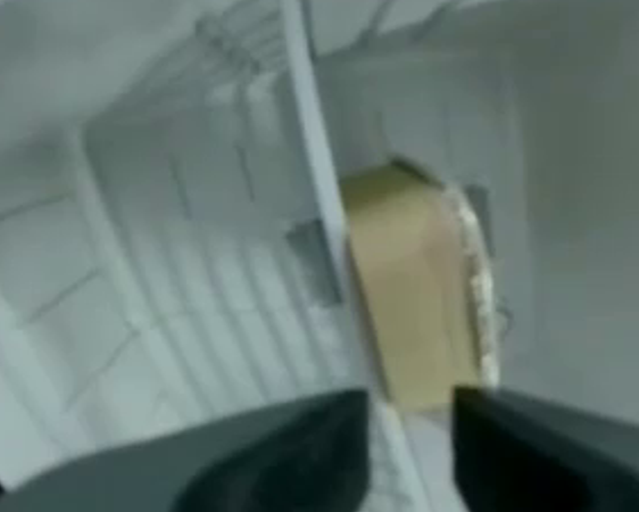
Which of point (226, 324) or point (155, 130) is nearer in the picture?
point (155, 130)

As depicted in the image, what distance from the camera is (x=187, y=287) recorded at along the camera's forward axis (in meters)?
0.320

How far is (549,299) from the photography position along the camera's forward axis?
28.0 cm

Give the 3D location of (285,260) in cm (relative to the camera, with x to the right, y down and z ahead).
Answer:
(-3.0, 0.4, 31.1)

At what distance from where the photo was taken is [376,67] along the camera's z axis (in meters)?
0.249

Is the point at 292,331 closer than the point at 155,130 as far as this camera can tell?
No

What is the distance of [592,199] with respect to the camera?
0.612ft

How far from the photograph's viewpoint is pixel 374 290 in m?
0.125

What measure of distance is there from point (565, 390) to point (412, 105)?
31.3 centimetres

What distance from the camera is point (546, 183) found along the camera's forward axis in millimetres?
236

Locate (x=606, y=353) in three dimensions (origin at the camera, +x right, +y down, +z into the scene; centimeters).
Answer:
(22.2, 8.6, 21.0)

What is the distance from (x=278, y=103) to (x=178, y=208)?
0.122 meters

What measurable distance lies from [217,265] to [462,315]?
237 millimetres

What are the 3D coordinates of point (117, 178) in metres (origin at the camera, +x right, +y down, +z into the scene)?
(-0.176, -0.062, 0.283)

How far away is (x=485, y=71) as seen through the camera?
0.798ft

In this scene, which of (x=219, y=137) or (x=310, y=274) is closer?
(x=219, y=137)

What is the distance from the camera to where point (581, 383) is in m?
0.250

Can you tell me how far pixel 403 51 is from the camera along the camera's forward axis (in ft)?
0.759

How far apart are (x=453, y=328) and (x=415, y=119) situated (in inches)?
7.91

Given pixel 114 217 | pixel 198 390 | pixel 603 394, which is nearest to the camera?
pixel 603 394

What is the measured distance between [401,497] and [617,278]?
0.240 metres

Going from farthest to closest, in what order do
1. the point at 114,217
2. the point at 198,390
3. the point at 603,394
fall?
the point at 198,390 > the point at 114,217 > the point at 603,394

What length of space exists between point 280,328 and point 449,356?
223mm
